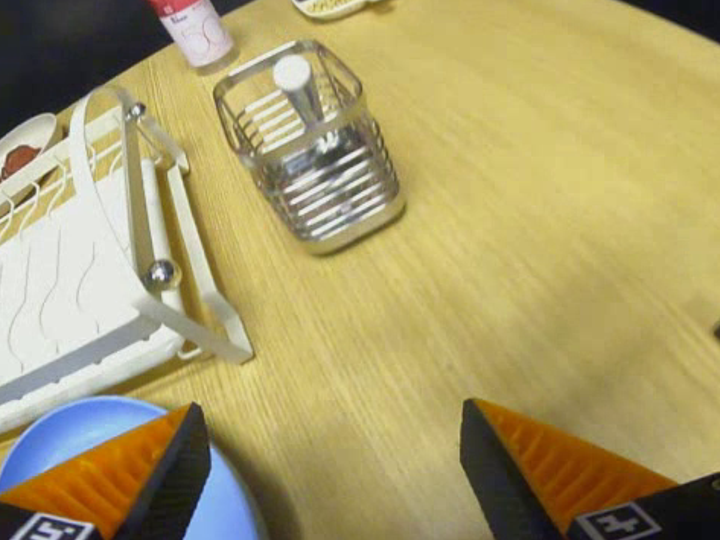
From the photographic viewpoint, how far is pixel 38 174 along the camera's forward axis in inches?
13.63

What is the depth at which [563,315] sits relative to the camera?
21.7cm

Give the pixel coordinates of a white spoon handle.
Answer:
[300,84]

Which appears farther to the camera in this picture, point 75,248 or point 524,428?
point 75,248

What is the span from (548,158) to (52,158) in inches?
14.62

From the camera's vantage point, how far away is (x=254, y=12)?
0.559m

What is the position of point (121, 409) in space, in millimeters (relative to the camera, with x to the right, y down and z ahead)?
(-121, 87, 228)

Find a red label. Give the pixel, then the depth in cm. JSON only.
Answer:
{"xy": [180, 3], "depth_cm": 39.6}

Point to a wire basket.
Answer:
(312, 155)

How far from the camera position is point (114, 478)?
98mm

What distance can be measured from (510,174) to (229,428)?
222 mm

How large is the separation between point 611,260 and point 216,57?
44.0 cm

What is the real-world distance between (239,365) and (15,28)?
686 mm

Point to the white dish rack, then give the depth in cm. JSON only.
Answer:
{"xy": [23, 300], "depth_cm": 35.8}

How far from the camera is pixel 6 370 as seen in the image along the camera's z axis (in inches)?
12.57

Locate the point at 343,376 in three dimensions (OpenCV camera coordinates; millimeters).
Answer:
(-8, 61, 241)

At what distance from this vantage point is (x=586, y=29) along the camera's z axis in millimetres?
327

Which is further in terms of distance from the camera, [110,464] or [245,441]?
[245,441]

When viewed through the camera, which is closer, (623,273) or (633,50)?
(623,273)

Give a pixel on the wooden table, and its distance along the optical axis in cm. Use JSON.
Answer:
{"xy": [556, 224], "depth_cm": 24.5}

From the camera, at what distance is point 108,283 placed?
1.114 ft

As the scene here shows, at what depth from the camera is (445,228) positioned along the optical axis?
269 millimetres
